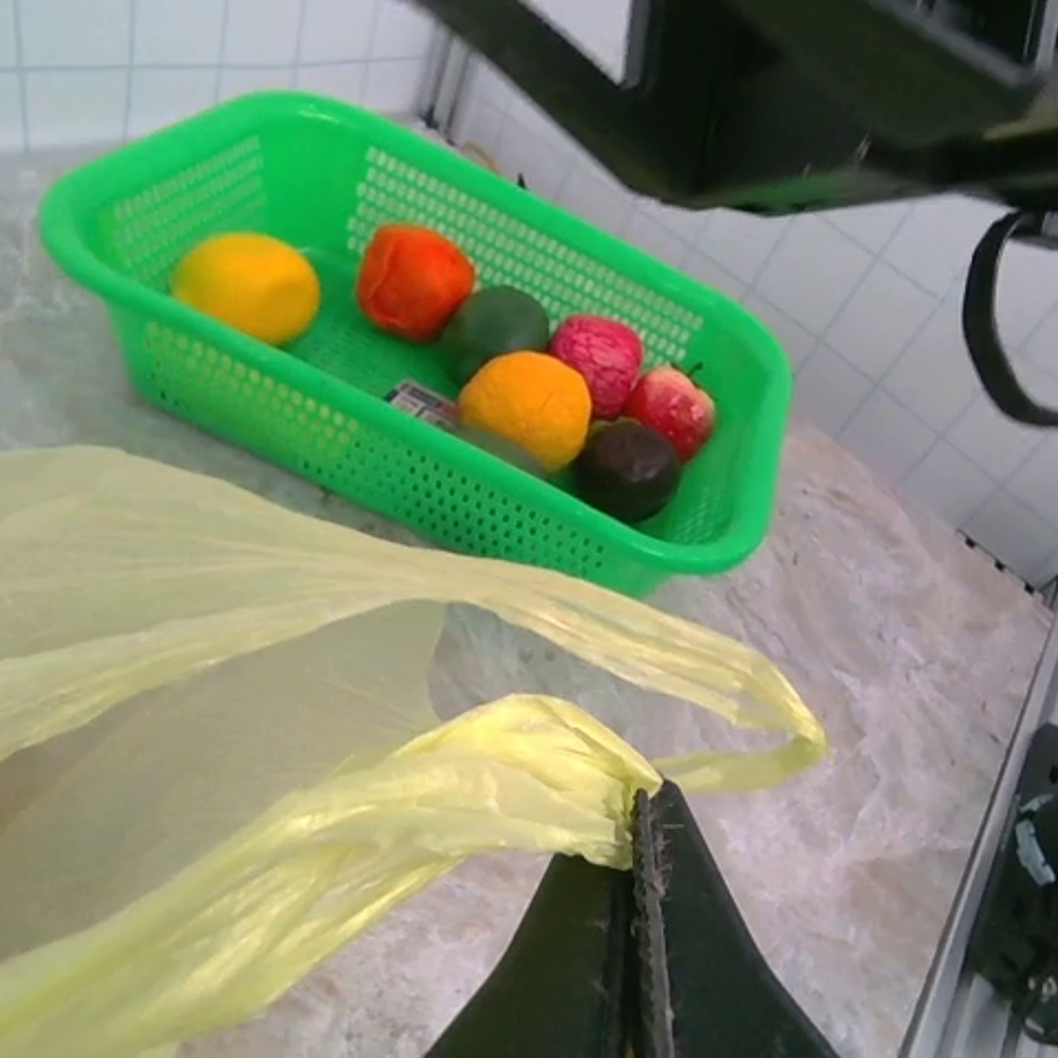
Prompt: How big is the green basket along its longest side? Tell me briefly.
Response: 0.375m or so.

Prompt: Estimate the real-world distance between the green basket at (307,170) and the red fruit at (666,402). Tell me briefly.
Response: Close to 0.287m.

